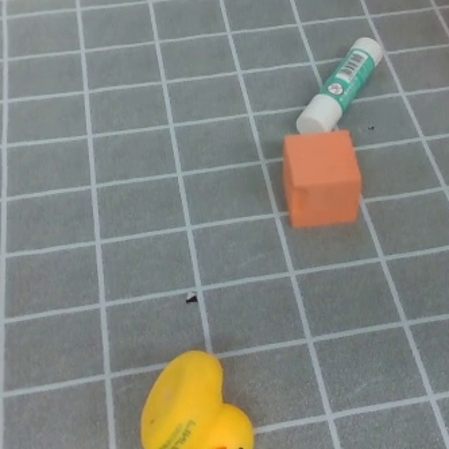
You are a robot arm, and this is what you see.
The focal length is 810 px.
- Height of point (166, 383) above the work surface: 28 millimeters.
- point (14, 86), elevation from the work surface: 0 millimeters.
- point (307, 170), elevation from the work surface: 37 millimeters.
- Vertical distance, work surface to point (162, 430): 35 millimeters.
